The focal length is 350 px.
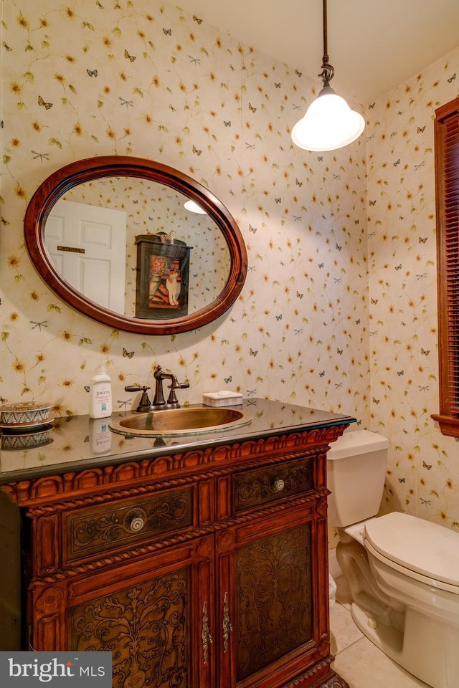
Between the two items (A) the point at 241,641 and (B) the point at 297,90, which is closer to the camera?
(A) the point at 241,641

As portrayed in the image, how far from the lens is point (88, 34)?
4.49 ft

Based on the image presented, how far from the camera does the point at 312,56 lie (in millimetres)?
1885

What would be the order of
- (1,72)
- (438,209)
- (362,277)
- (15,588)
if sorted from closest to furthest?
(15,588) < (1,72) < (438,209) < (362,277)

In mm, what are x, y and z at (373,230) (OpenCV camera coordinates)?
(929, -734, 2279)

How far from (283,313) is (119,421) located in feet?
3.38

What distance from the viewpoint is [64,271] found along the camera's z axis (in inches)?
50.4

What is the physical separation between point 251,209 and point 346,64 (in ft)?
3.38

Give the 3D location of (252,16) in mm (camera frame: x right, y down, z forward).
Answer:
(105, -1523, 1638)

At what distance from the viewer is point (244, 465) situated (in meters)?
1.07

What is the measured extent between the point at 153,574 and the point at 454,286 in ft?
6.21

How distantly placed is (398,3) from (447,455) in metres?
2.17

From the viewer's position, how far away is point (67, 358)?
1291 mm

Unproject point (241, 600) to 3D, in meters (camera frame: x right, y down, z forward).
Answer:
(0.04, 0.78, 1.07)

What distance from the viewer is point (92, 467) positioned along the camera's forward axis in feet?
2.57

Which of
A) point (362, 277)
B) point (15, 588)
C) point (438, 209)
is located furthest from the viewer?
point (362, 277)

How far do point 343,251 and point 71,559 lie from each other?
2.03 meters

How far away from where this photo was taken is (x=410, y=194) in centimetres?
205

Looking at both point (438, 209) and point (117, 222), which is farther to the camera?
point (438, 209)

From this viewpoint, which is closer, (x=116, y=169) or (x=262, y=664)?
(x=262, y=664)

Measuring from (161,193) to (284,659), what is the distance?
1775 mm

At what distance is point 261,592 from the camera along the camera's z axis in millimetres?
1112

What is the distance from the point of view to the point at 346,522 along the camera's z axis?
177cm
